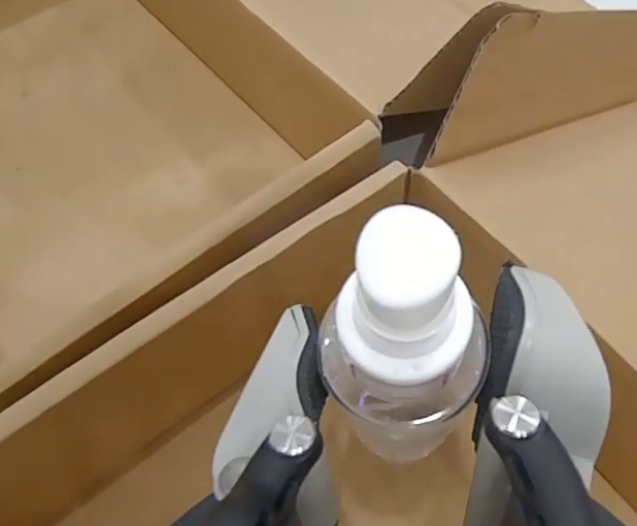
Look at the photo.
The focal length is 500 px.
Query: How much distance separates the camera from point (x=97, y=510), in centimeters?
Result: about 20.7cm
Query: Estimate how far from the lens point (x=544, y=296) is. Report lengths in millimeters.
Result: about 102mm
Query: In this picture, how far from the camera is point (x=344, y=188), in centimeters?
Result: about 20.6cm
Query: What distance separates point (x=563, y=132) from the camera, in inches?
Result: about 9.2in
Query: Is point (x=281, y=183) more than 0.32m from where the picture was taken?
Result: no
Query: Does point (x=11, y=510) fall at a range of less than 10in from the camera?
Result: yes
